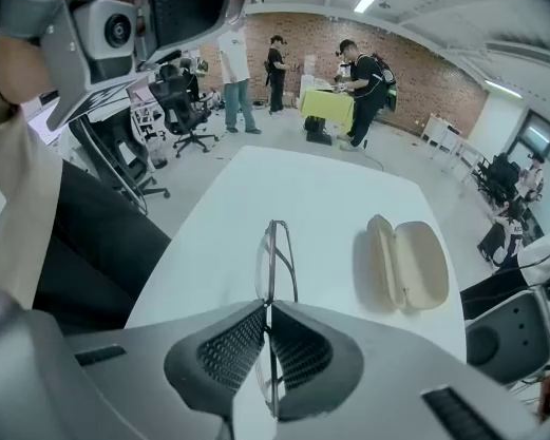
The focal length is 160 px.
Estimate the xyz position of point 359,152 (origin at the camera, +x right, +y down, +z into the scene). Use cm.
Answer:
(130.4, -104.9, 222.0)

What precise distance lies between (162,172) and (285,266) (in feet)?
7.14

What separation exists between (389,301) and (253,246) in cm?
24.4

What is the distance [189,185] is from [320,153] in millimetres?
1716

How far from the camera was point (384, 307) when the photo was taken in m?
0.20

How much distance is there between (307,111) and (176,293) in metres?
2.28

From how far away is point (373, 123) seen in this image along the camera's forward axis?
10.886ft

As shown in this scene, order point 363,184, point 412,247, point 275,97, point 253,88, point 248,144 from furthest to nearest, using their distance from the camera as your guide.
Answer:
point 253,88 → point 275,97 → point 248,144 → point 363,184 → point 412,247

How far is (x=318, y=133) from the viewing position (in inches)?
97.43

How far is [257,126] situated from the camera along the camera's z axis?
2.65 m

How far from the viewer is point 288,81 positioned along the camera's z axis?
3.38 m

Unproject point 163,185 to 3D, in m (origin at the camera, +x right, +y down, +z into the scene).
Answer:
(-1.269, -0.407, 1.574)

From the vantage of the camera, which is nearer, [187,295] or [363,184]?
[187,295]

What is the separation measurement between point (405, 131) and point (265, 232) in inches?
210.13

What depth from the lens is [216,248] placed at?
259 mm

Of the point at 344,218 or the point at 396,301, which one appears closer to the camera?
the point at 396,301

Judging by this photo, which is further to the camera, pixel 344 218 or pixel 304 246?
pixel 344 218

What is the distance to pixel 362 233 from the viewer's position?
29.3 cm

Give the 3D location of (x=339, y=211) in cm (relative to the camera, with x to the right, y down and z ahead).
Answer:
(13.7, -1.8, 32.8)

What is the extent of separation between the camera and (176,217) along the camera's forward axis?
130.3 centimetres

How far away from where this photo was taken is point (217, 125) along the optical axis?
2.71m

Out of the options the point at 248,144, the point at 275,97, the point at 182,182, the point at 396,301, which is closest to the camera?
the point at 396,301

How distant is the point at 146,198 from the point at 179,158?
785 millimetres
